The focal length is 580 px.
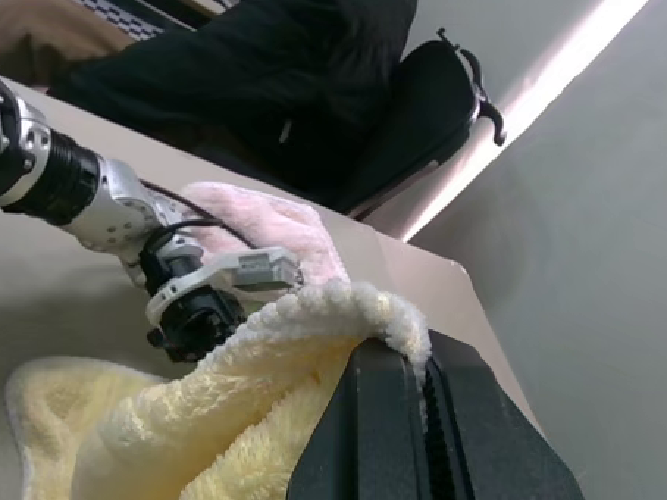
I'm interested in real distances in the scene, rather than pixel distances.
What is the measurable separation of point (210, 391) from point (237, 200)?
0.49 meters

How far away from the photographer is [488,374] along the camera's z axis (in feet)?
0.25

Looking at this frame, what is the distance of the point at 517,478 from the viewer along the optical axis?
6.3 centimetres

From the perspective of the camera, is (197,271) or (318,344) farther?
(197,271)

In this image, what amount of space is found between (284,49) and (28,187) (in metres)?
0.61

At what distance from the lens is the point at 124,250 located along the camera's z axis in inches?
16.67

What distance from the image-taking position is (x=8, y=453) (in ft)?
1.11

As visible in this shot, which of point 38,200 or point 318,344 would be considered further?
point 38,200

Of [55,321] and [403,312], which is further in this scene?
[55,321]

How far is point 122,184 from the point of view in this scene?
39.7cm

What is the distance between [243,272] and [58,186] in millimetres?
137

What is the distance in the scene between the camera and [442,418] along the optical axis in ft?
0.23

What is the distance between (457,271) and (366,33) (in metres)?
0.40

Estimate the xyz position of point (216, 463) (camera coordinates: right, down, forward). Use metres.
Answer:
(-0.022, 0.040, 0.107)

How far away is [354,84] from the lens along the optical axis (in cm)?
94.6

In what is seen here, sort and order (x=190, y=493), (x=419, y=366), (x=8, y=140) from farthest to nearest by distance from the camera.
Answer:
(x=8, y=140) > (x=190, y=493) > (x=419, y=366)

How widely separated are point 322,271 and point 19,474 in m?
0.32

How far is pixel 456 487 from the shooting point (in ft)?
0.21

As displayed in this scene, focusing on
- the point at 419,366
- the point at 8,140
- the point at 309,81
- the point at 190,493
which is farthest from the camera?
the point at 309,81

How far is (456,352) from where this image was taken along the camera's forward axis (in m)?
0.08

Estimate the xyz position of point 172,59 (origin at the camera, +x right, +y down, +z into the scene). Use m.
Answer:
(-0.233, -0.275, 0.863)

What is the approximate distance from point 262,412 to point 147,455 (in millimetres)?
38

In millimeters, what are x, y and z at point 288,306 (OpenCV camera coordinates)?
(-8, 10, 100)
